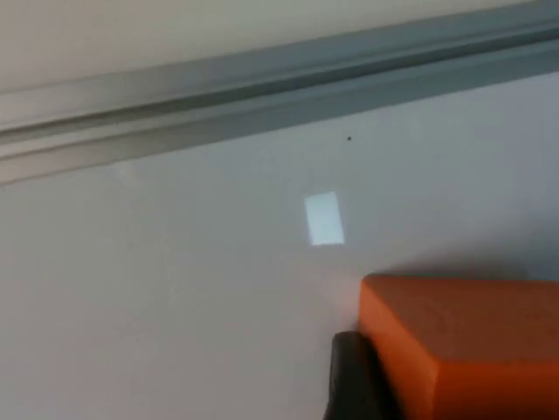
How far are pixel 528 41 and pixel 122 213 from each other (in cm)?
10.7

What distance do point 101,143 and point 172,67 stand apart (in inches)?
0.87

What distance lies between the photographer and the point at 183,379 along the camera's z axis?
0.13 meters

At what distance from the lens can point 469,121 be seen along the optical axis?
134mm

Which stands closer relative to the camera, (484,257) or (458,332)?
(458,332)

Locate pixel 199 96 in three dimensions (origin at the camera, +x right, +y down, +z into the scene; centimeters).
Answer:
(-1.8, -2.7, 11.8)

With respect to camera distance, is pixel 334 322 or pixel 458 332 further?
pixel 334 322

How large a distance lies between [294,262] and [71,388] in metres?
0.06

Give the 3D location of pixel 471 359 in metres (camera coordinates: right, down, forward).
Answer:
(0.028, 0.021, 0.080)

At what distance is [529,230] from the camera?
5.61 inches

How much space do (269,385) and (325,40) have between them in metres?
0.08

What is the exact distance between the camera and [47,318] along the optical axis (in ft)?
0.39

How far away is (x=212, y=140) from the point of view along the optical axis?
11.9cm

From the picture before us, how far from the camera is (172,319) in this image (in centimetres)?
12.4

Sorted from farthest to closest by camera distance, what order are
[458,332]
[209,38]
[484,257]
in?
[484,257]
[209,38]
[458,332]

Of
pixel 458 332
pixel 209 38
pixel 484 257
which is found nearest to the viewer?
pixel 458 332

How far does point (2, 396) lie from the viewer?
118 millimetres

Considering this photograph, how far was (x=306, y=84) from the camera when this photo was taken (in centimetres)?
12.3

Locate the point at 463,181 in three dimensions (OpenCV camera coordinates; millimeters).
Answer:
(46, -10, 136)

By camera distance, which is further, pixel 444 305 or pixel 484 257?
pixel 484 257

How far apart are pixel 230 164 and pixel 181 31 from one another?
0.03 metres

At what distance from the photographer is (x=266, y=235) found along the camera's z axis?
0.13 m

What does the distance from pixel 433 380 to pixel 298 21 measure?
0.08 m
